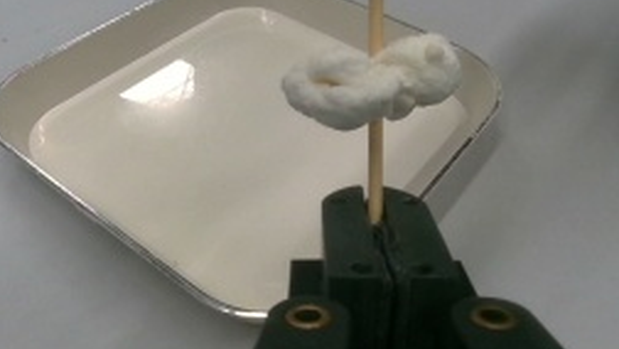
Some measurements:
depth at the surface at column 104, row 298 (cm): 15.9
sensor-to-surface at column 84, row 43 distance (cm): 21.7
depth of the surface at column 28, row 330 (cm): 15.0
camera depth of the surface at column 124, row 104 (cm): 21.7
